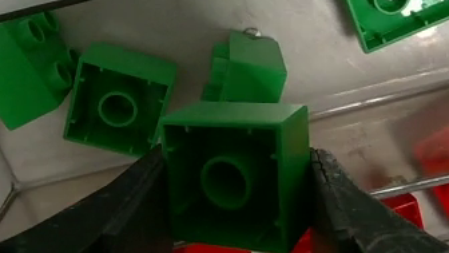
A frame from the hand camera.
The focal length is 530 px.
Would telling the robot to swing its gripper leftward in the camera frame send it away from it or toward it, with respect to the small green lego at pixel 22,64? Answer: toward it
If someone blew on the small green lego at pixel 22,64 from the side facing the middle of the photo, which way would it drift in the image, right or left? Answer: left
